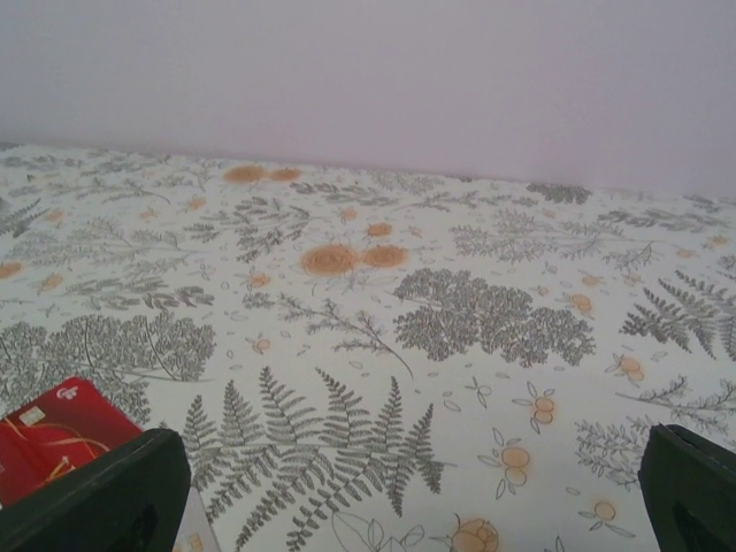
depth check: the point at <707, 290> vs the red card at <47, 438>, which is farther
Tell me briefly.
The point at <707, 290> sits farther back.

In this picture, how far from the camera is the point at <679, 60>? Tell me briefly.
Estimated at 37 cm.

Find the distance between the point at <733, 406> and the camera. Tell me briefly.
Estimated at 24 cm.

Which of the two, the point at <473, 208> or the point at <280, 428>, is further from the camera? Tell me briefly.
That's the point at <473, 208>.

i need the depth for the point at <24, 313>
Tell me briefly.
Depth: 33 cm.

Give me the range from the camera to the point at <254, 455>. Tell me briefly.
Maybe 24 cm.

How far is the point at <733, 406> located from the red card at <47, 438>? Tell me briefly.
I get 34 cm.

